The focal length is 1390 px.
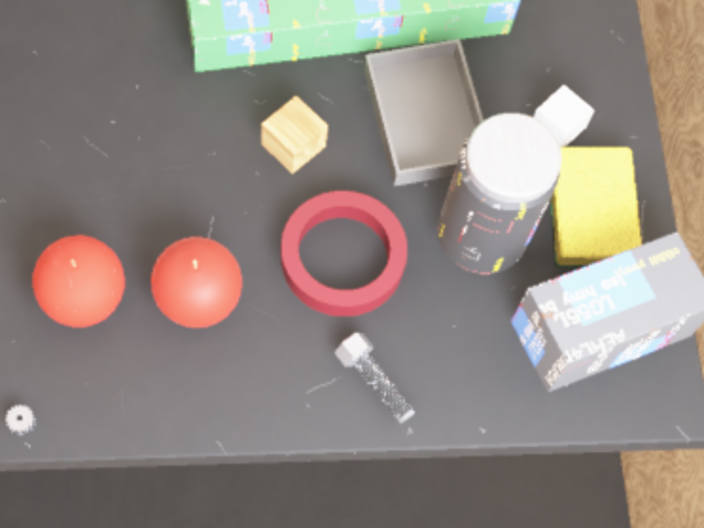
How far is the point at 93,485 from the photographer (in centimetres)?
193.2

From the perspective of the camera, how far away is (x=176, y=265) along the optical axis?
3.600 feet

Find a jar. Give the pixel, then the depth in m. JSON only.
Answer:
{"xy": [498, 192], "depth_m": 1.045}

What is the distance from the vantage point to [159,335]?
3.750 ft

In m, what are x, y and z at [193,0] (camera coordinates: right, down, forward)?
(-0.137, -0.229, 1.204)

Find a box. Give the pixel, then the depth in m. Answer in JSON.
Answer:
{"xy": [614, 311], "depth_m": 1.099}

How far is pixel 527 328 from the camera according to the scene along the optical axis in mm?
1140

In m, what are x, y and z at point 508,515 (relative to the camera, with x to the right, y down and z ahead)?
(0.211, 0.345, 1.964)

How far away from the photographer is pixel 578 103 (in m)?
1.215

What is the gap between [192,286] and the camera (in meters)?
1.092

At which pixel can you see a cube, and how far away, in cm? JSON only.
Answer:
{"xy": [294, 135], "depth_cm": 117.8}

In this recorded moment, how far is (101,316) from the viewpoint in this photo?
111.0 centimetres

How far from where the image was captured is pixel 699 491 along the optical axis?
169.3 centimetres
